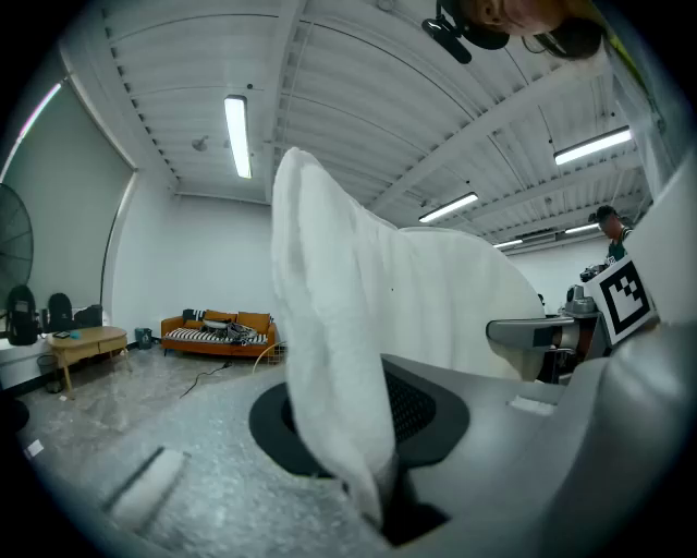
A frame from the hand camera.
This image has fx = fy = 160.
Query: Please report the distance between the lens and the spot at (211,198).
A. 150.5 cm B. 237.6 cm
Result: B. 237.6 cm
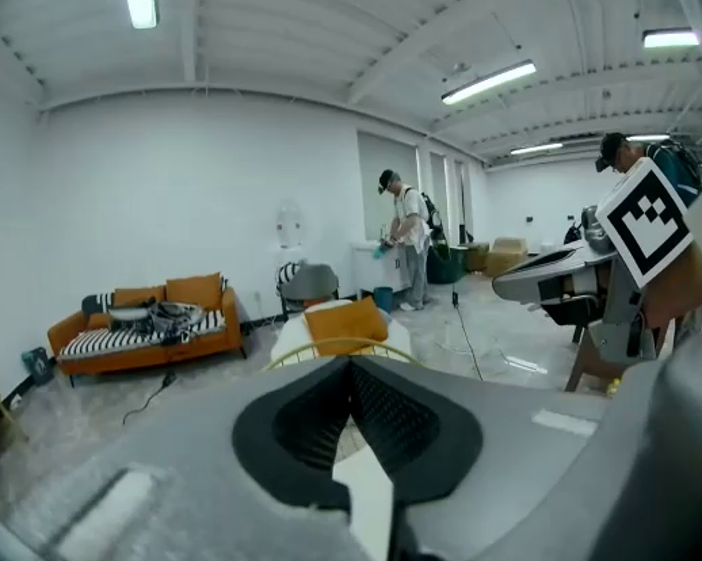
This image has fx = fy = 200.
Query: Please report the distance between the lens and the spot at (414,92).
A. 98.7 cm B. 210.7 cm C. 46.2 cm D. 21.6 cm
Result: B. 210.7 cm
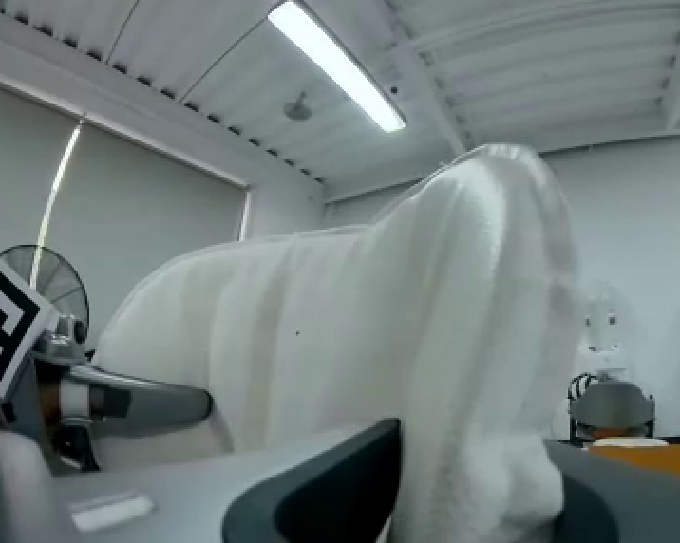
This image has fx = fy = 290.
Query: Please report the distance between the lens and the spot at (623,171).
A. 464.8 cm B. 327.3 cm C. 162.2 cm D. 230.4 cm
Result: C. 162.2 cm
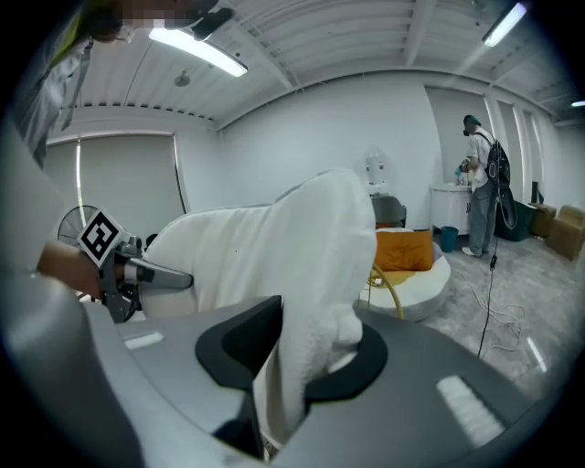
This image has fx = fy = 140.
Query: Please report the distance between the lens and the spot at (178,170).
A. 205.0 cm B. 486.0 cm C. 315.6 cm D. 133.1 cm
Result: A. 205.0 cm
